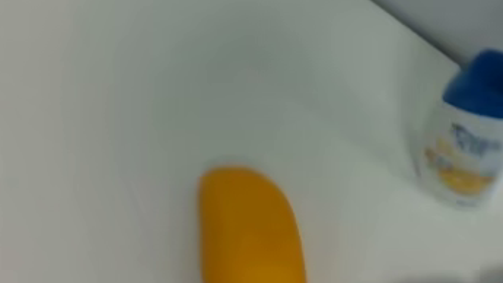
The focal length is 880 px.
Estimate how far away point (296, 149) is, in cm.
62.6
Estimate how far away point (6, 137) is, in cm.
61.9
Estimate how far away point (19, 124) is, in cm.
62.5
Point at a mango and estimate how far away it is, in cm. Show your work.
Pixel: (250, 238)
Opposite edges: (202, 254), (301, 250)
Size in the image = √((301 − 202)² + (254 − 250)²) = 99 px
True size ≈ 6.0 cm
Distance = focal length × true size ÷ size in the image = 880 × 6.0 ÷ 99 = 53.3 cm
